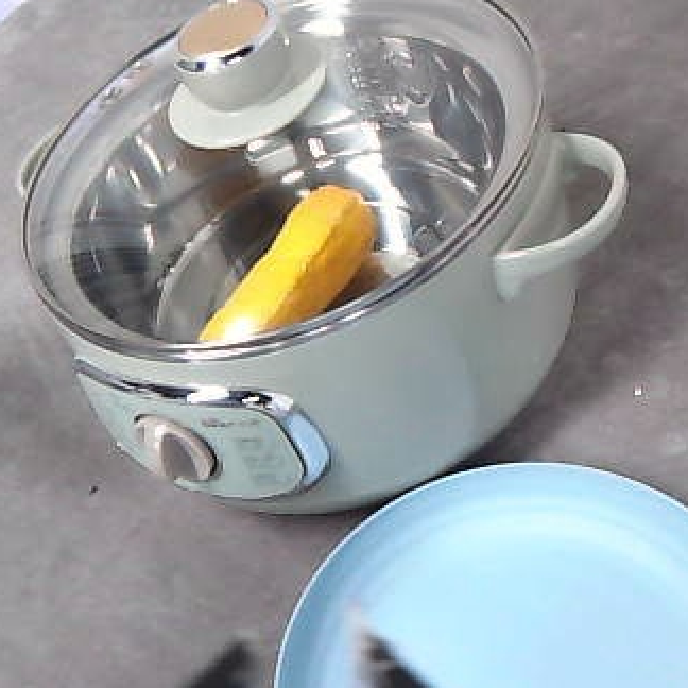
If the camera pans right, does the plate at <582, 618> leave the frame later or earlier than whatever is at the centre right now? later
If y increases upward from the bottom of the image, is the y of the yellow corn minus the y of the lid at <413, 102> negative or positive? negative
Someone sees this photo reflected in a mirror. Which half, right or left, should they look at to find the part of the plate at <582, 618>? left
